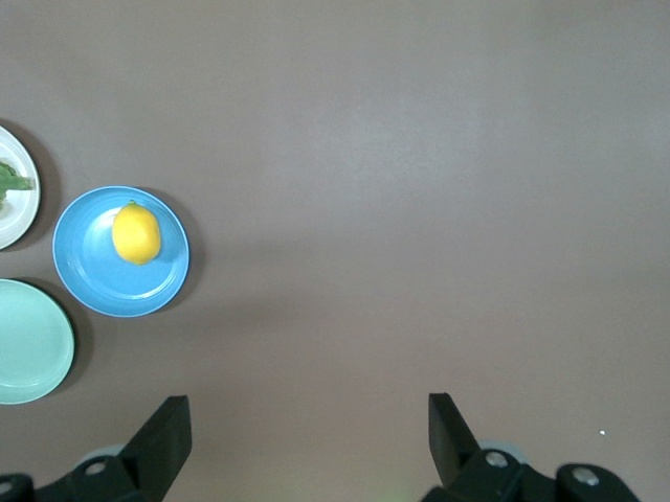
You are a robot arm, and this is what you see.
If each had a box made to fit it snugly and you swapped their boxes, which would not fit in its new box, the lemon or the blue plate @ 112,287?
the blue plate
Would a sticker reading 'bigger of the pair' be misplaced if it went on the lemon rather than the blue plate @ 112,287?
yes
If the robot was trying to centre the lemon, did its aim overshoot to the left?
no
